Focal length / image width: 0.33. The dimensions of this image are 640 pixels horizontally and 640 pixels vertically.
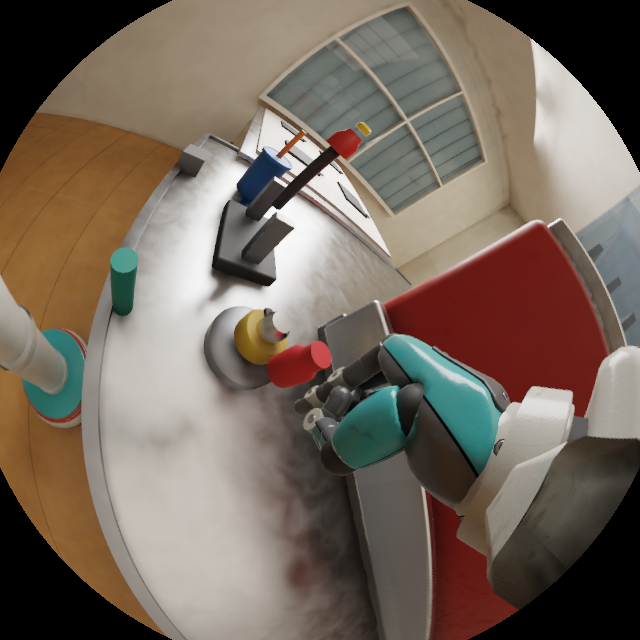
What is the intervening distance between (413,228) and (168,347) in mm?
3784

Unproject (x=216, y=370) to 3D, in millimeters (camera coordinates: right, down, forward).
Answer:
(-130, 63, 239)

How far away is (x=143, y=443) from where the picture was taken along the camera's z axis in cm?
14.2

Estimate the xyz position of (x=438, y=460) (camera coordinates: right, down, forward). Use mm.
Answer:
(27, 32, 35)

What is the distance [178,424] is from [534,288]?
1.647ft

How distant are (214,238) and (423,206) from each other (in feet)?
11.139

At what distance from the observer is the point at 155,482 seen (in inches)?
5.05

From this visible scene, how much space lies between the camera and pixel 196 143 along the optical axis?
374 millimetres

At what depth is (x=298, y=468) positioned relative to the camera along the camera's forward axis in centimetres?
26.8

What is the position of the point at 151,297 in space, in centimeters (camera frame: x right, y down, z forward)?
(-22.1, -3.0, 21.6)

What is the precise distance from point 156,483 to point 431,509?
364 millimetres

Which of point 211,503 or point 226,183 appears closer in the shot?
point 211,503

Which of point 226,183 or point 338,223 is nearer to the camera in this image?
point 226,183

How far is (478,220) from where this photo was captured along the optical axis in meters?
2.991

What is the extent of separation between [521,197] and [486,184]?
729 mm

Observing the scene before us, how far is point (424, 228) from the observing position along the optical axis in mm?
3164

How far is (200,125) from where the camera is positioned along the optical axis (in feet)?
3.987

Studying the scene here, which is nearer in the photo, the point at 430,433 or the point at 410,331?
the point at 430,433

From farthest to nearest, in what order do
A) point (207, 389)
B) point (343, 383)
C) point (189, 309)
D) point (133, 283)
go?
1. point (189, 309)
2. point (207, 389)
3. point (133, 283)
4. point (343, 383)

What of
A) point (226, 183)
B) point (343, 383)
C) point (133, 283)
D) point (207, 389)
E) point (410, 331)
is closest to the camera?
point (343, 383)

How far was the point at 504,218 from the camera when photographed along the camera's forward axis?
2.610 metres

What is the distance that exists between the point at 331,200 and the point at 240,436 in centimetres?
92.6

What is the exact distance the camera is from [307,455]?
0.955ft
